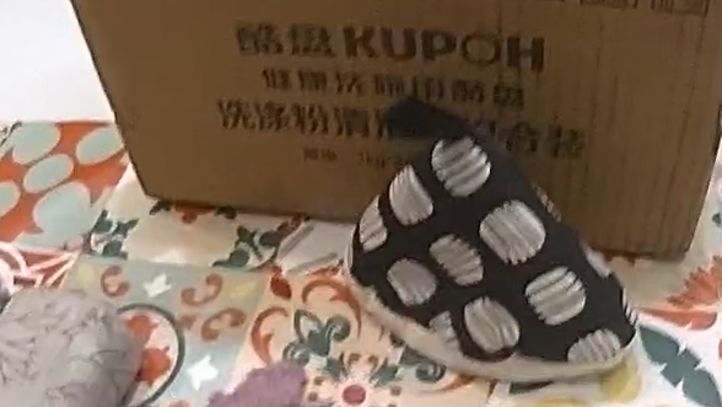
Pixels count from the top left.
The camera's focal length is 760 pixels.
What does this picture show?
A black slipper-like item with whitish-grey spots leans against a brown cardboard box printed with Chinese characters and "KUPOH", on a colourful patterned tile-like surface with a greyish object at the left edge and a purple one at the bottom.
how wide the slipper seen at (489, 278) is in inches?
3.5 in
